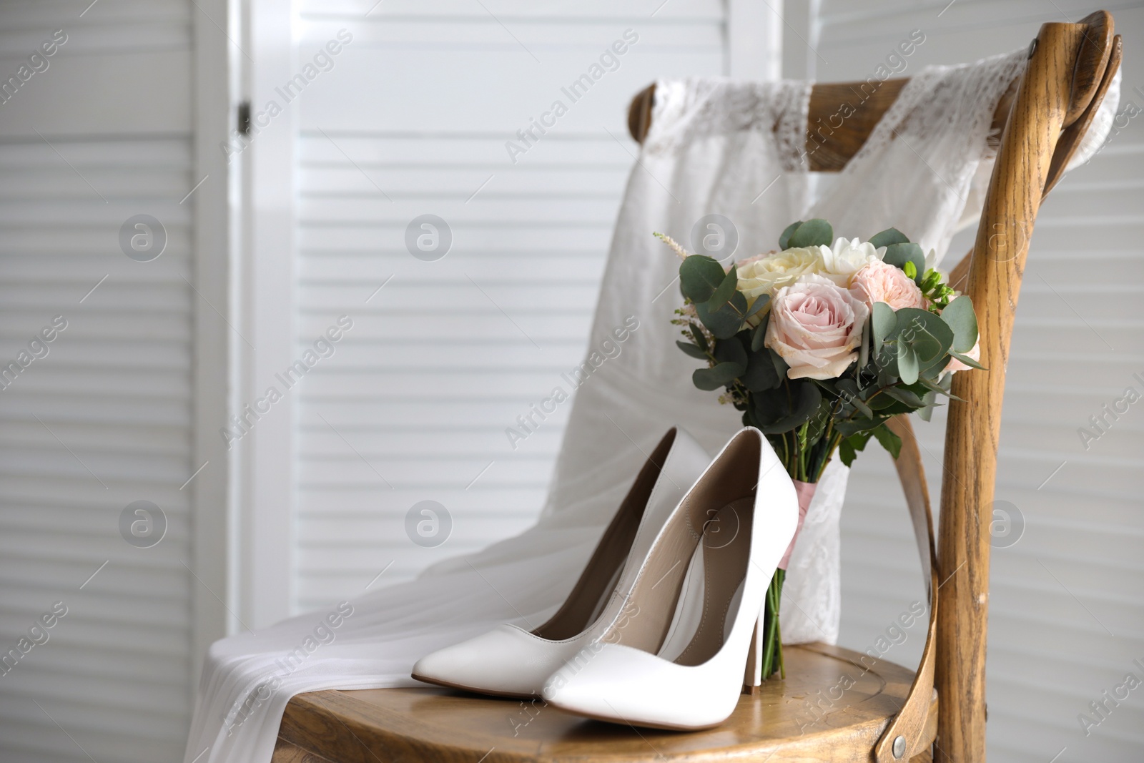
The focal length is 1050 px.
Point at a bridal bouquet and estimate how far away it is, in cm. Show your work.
Position in the image: (821, 350)
Opposite edges: (763, 673), (886, 230)
Apparent span = sqrt((886 - 763)**2 + (673 - 230)**2) = 460 px
Physical span ~ 32.1 cm
Depth = focal length * physical span / apparent span = 1050 * 32.1 / 460 = 73.3 cm
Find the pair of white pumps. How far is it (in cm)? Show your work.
Position in the image: (656, 598)
Opposite edges: (495, 694), (789, 478)
Apparent span = sqrt((789 - 495)**2 + (694 - 478)**2) = 365 px
Physical span ~ 26.5 cm
Depth = focal length * physical span / apparent span = 1050 * 26.5 / 365 = 76.2 cm
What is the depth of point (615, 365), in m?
1.09
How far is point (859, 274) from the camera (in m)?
0.71
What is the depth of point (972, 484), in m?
0.77
